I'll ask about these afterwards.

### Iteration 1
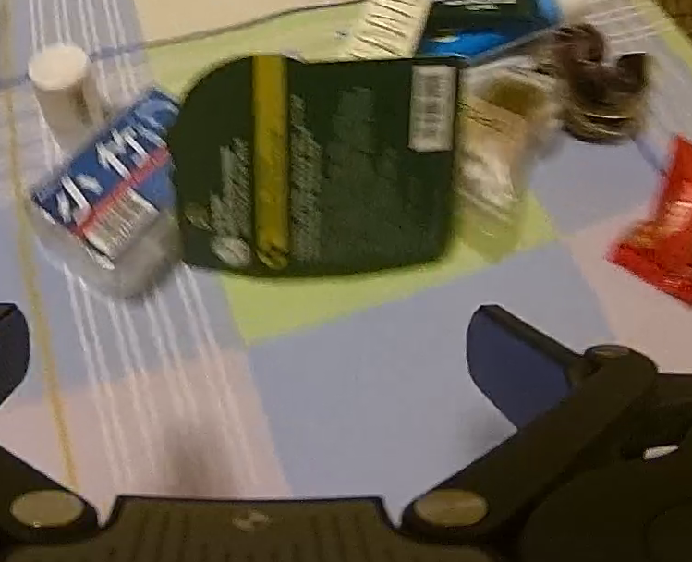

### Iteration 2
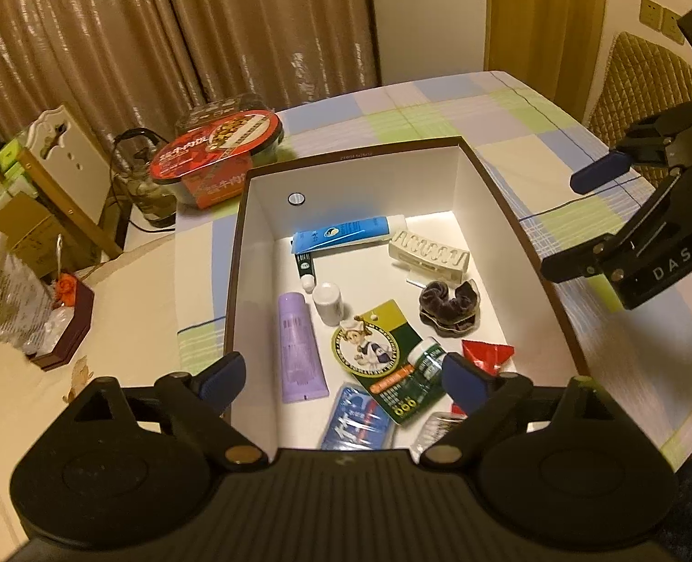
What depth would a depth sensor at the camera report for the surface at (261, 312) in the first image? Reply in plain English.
Around 27.3 cm.
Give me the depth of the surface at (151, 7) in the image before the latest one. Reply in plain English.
I'd say 34.7 cm.
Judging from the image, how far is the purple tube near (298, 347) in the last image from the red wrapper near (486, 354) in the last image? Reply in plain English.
Approximately 17.6 cm.
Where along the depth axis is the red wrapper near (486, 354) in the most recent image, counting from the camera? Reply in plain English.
Estimated at 28.3 cm.
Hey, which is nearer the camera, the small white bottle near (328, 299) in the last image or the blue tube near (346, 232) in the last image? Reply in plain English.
I'd say the small white bottle.
